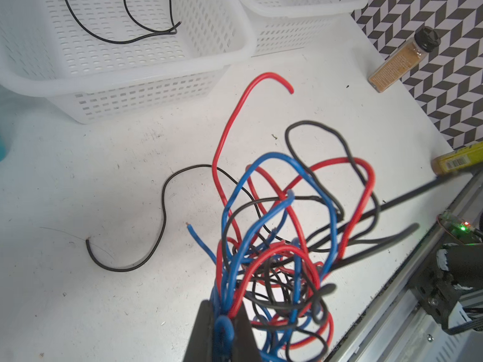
**Question:** Which way should the camera turn, right or left, for the spice jar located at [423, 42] to leave the frame before whatever is at the centre of the current view does?
**Answer:** left

**Question:** Which side of the frame should the arm head for if it wants to touch the spice jar: right or left?
**Answer:** right

